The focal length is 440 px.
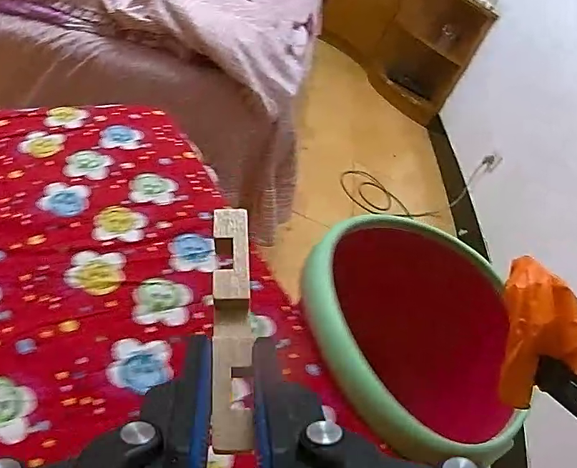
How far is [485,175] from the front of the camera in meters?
1.692

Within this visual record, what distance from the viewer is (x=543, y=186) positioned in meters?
1.302

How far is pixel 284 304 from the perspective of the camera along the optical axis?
31.5 cm

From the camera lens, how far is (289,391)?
3.62 inches

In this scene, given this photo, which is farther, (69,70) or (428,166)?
(428,166)

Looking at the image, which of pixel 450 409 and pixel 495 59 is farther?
pixel 495 59

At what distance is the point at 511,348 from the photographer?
209mm

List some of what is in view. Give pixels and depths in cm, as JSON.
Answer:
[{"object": "small notched wooden block", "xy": [230, 292], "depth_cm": 12.6}]

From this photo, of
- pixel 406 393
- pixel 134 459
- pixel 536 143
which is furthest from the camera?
pixel 536 143

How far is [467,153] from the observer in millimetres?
1907

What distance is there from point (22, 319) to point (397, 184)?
68.04 inches

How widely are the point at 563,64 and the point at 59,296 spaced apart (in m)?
1.768

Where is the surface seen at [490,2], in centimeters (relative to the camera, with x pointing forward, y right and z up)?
(204.0, 117.5, 128.5)

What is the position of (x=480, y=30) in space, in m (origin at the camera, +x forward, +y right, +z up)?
(2.084, 1.093, 1.112)

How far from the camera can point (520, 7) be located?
1.751m

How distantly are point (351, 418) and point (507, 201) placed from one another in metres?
1.465

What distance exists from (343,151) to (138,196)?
1557 mm

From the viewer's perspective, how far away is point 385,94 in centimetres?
251.7
